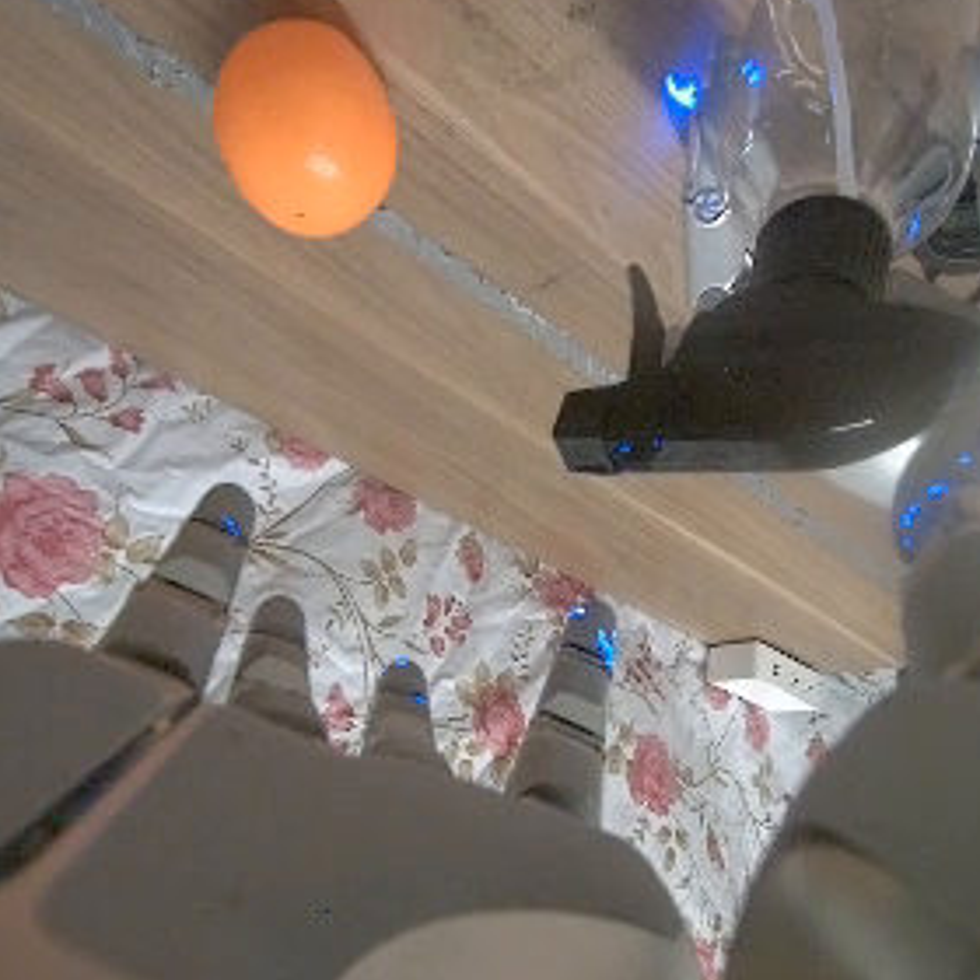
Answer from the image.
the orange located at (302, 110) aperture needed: 69 mm
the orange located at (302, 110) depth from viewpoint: 298 mm
